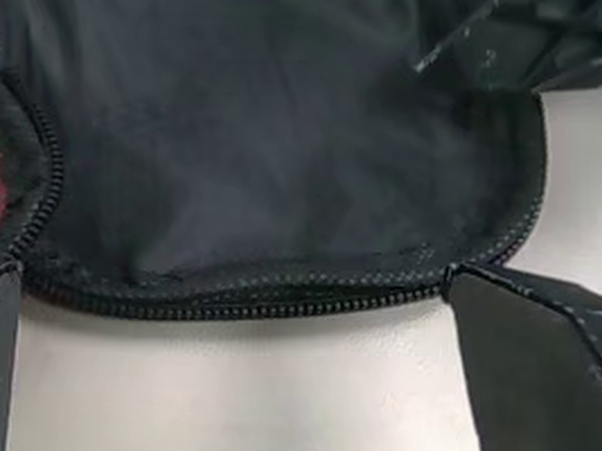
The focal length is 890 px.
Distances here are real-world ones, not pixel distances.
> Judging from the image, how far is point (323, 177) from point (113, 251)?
Around 45 millimetres
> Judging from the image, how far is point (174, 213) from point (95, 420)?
Around 43 millimetres
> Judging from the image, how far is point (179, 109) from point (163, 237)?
Around 32 millimetres
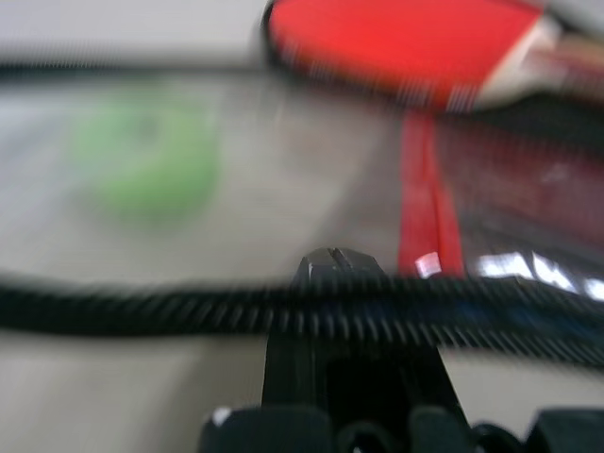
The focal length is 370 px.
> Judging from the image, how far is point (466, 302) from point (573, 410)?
Around 36 millimetres
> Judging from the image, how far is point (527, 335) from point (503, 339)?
Around 8 millimetres
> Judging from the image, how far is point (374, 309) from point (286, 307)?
Around 20 millimetres
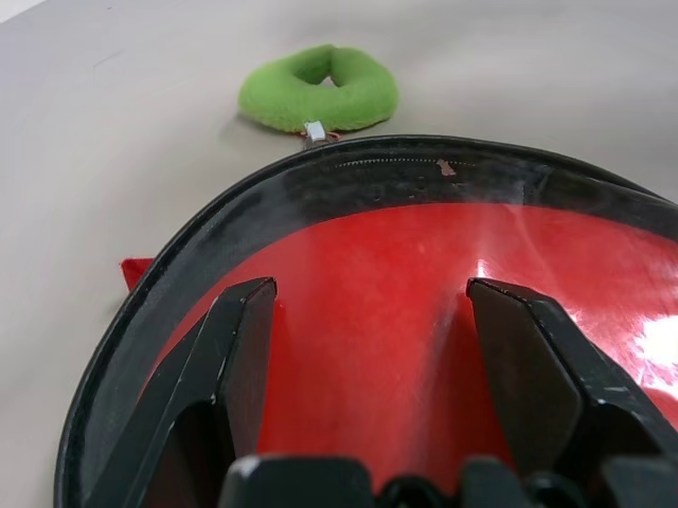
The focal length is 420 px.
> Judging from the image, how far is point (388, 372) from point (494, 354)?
Around 25 millimetres
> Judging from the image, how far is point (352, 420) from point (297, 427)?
Around 13 millimetres
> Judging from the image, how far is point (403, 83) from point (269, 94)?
Around 69 millimetres
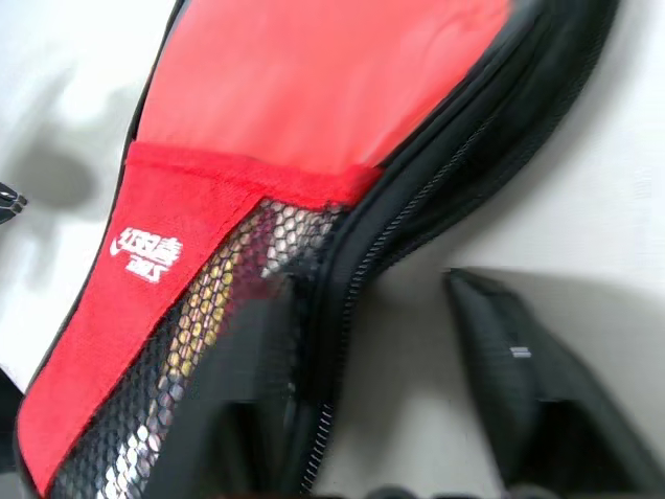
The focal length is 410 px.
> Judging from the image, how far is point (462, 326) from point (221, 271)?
Around 63 millimetres
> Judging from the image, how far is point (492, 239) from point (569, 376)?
Around 44 millimetres
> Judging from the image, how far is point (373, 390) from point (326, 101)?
Around 77 millimetres
